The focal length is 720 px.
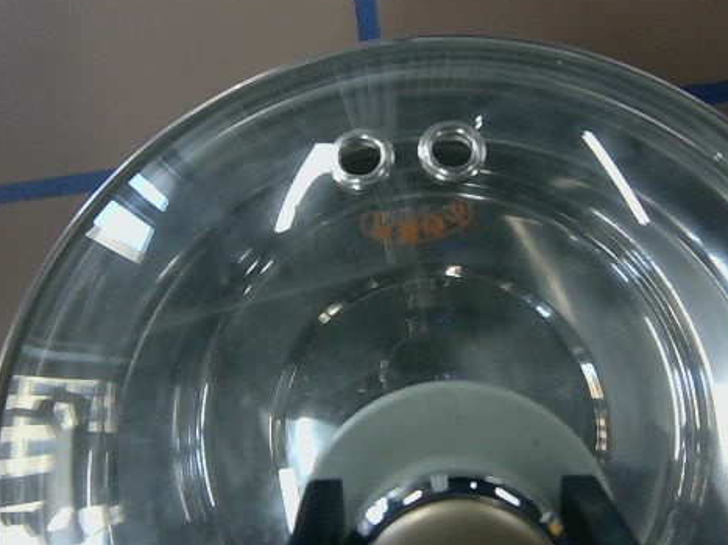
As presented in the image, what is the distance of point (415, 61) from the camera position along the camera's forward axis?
201mm

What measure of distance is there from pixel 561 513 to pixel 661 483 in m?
0.133

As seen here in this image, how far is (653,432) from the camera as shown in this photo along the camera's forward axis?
10.19 inches

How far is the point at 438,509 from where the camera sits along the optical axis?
133mm

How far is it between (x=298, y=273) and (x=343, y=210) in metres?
0.030

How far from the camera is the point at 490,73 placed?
7.89 inches

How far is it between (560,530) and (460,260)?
0.467ft

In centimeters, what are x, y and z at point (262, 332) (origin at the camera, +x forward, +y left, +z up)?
(26.5, 3.7, -2.2)

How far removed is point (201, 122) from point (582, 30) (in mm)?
201

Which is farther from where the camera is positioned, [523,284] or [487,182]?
[523,284]

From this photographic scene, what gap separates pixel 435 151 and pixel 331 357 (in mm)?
92

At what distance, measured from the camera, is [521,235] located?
253 mm

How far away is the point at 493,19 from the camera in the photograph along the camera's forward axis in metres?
0.325

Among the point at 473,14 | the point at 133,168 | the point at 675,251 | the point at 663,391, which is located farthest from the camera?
the point at 473,14

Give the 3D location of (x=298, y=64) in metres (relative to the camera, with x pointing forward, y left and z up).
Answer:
(0.198, 0.018, 0.057)

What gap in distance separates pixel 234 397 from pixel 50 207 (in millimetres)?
152

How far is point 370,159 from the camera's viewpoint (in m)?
0.228

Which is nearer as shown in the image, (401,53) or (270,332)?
(401,53)

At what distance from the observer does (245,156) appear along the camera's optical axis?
0.213 meters

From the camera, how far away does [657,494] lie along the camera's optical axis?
0.850ft

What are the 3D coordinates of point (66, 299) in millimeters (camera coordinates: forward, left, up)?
(203, 82, -7)

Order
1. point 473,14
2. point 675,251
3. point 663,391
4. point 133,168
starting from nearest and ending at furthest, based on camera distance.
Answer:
point 133,168 → point 675,251 → point 663,391 → point 473,14

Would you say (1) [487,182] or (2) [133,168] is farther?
(1) [487,182]
